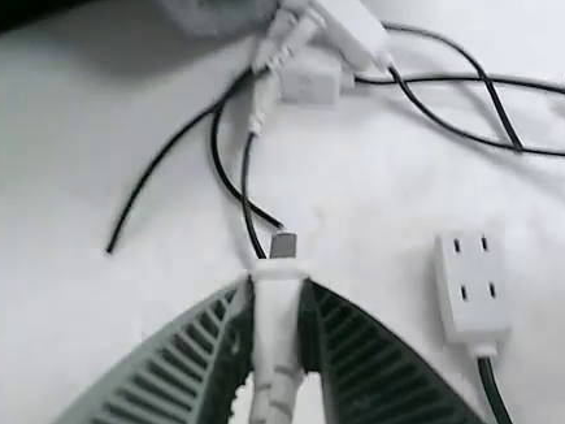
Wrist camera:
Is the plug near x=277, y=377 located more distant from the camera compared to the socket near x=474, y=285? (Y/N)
N.
